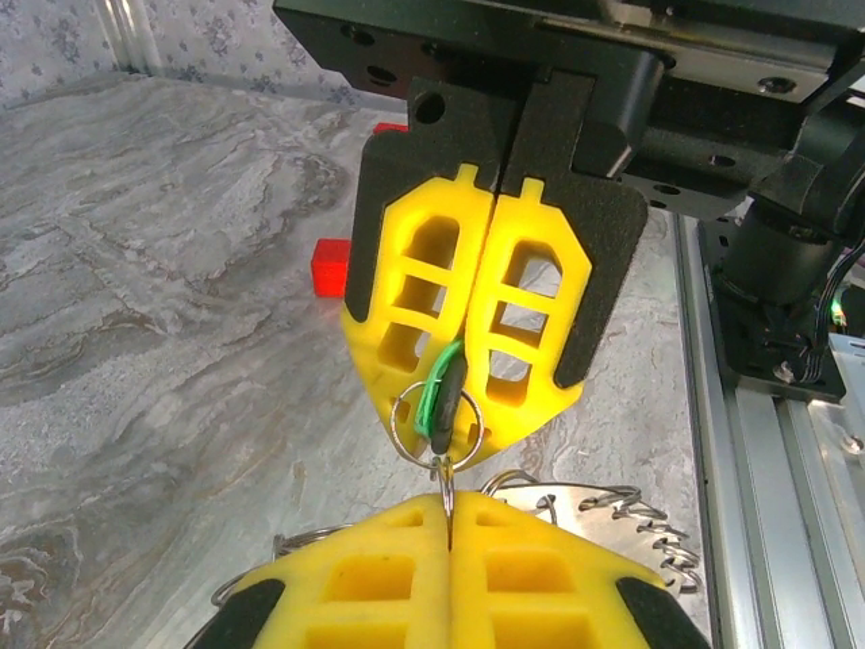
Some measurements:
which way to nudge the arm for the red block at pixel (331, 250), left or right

left

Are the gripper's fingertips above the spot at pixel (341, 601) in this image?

yes

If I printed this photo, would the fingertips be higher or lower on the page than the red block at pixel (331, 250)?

lower

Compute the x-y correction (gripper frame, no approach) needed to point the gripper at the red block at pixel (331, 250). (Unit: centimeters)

left 7.7 / down 3.7

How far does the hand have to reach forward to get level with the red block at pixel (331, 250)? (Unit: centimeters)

27.4

